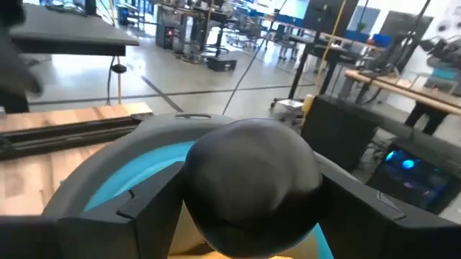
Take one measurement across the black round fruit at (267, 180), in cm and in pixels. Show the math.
Physical span: about 5.1 cm
Opposite edges: (192, 217), (315, 158)
Span in the image = sqrt((315 - 192)^2 + (217 - 158)^2) = 136 px
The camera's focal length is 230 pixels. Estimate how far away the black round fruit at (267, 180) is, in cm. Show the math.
Distance = focal length * physical span / span in the image = 230 * 5.1 / 136 = 8.6 cm
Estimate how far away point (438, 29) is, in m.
3.38
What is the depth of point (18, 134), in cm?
45.6
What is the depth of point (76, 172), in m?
0.13
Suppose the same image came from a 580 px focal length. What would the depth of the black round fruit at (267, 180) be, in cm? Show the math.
Distance = focal length * physical span / span in the image = 580 * 5.1 / 136 = 21.8 cm
